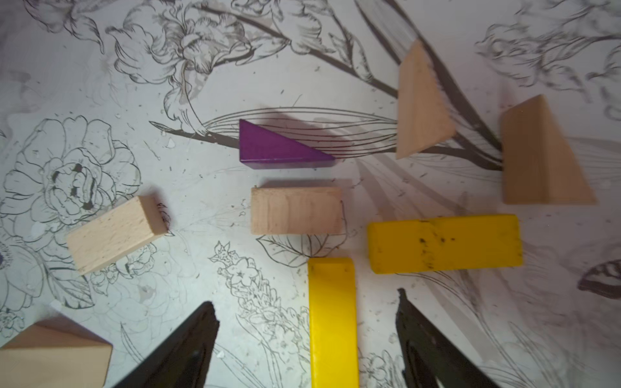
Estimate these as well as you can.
1. What distance along the pointing axis separates the jaws from the purple wedge?
~65 mm
2. To center the squarish wooden block on the gripper's axis, what sideways and vertical motion is required?
left by 8 mm / up by 13 mm
3. Where is the purple wedge left-right relative to the gripper fingers, and how far?
left by 21 mm
4. how far is the squarish wooden block in front of gripper along the direction its pointing
~61 mm
